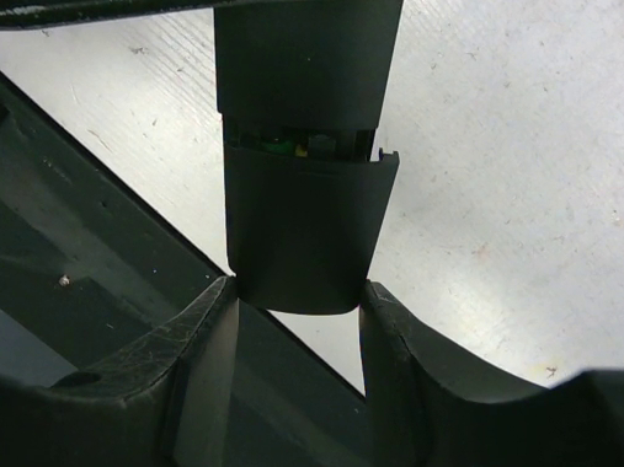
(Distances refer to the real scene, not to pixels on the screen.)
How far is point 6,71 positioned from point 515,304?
1.085 feet

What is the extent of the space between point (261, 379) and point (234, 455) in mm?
76

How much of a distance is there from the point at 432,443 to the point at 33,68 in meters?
0.294

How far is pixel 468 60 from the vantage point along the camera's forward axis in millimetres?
250

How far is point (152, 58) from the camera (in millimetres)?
261

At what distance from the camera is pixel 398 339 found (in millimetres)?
93

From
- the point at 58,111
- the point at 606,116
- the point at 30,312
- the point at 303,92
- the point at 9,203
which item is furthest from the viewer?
the point at 30,312

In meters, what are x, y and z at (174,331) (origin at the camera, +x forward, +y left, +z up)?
(0.097, 0.028, -0.020)

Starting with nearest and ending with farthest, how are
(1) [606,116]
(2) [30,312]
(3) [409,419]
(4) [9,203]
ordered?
(3) [409,419]
(1) [606,116]
(4) [9,203]
(2) [30,312]

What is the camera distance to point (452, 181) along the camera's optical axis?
275mm

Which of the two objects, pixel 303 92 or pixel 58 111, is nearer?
pixel 303 92

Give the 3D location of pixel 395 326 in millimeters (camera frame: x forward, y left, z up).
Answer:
(101, -17, -19)

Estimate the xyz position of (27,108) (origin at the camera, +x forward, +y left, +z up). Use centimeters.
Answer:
(27.7, 16.5, 7.3)

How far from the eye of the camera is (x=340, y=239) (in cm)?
12.6

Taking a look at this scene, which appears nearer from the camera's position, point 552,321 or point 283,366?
point 552,321

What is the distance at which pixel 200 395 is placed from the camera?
0.086 meters

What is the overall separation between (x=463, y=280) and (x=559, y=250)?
58 millimetres

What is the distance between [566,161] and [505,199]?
0.124 ft

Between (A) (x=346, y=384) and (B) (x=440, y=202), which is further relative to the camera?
(A) (x=346, y=384)

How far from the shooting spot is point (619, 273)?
289 mm

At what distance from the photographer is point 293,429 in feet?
1.159

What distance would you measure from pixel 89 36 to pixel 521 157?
246 millimetres

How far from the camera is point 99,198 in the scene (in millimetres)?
295
